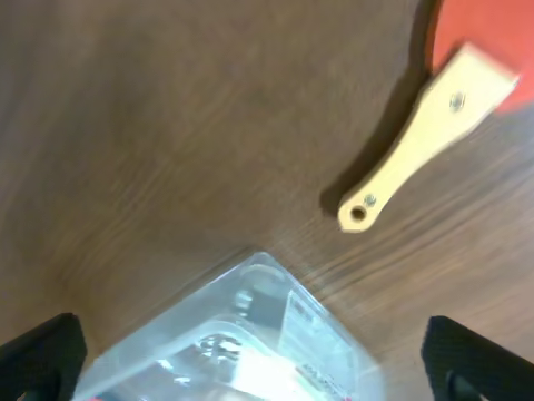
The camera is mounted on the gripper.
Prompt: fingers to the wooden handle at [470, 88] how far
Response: The gap is 18.5 cm.

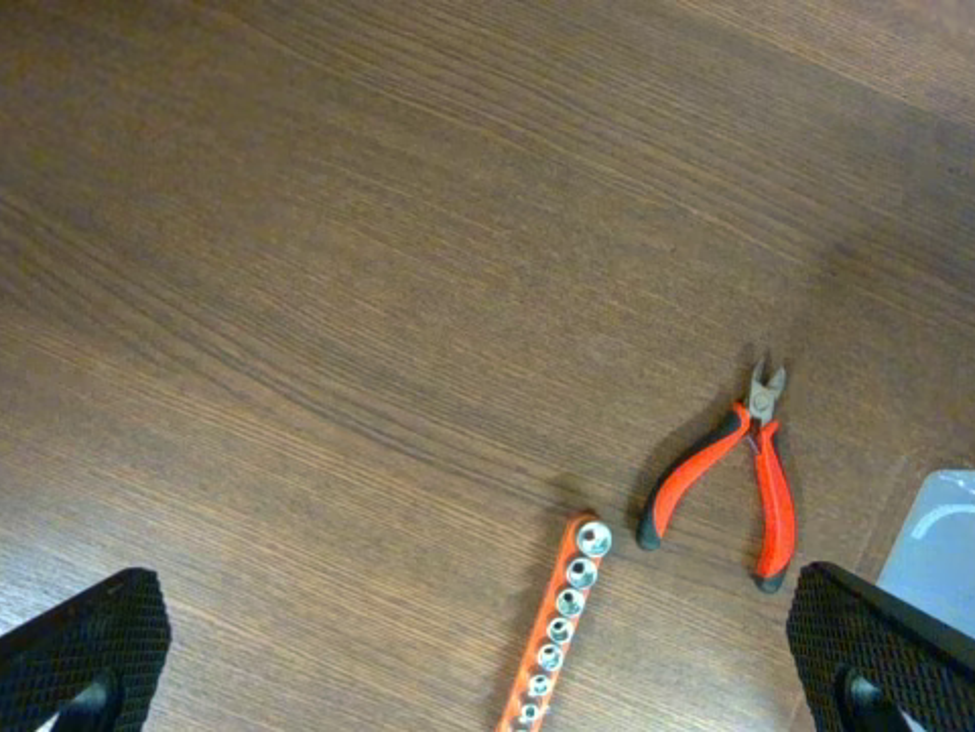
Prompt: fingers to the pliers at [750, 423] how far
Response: The gap is 26.2 cm.

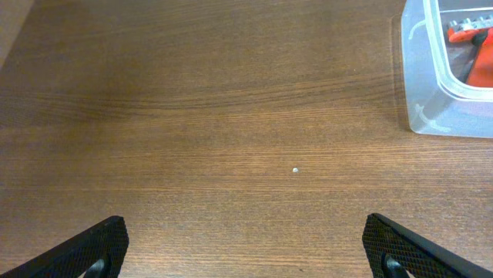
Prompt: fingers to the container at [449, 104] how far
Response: The gap is 18.7 cm.

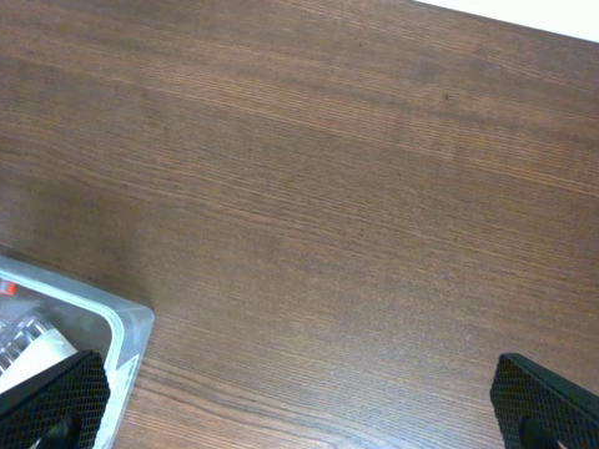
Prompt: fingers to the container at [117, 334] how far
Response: The gap is 21.0 cm.

